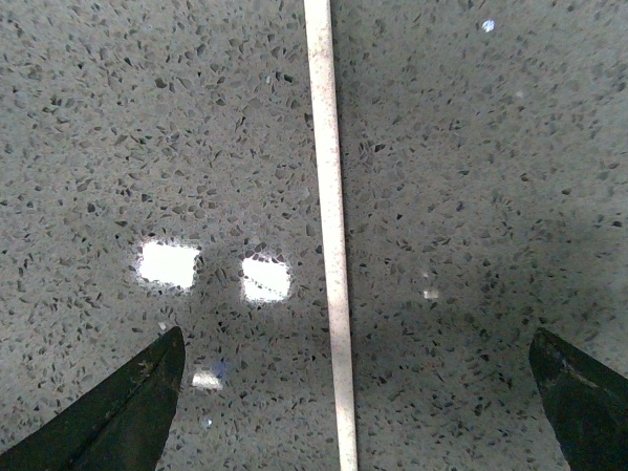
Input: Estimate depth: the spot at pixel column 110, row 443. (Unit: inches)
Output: 2.7 in
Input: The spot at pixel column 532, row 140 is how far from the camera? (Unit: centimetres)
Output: 12.5 cm
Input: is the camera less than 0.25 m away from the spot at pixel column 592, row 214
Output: Yes
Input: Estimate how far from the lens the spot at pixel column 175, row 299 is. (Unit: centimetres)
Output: 12.9 cm
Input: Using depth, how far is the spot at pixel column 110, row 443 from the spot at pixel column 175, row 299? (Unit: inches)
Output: 2.5 in
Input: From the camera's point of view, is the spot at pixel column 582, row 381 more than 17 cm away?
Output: No
